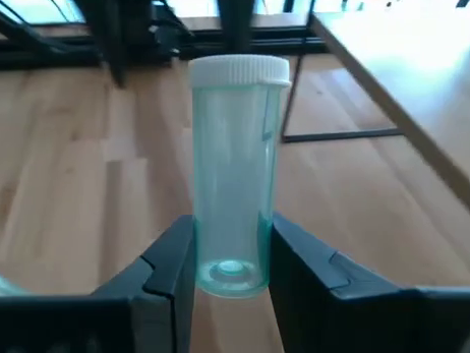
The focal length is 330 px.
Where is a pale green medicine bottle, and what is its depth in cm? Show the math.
Location: (240, 81)
Edge pixels: (239, 55), (239, 297)
Size in the image = 297 − 55 = 242 px
Real size ≈ 6.6 cm
Distance from the camera = focal length × real size ÷ size in the image = 330 × 6.6 ÷ 242 = 9.0 cm
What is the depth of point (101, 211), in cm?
31.7
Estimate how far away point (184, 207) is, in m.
0.322
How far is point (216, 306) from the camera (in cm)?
25.4
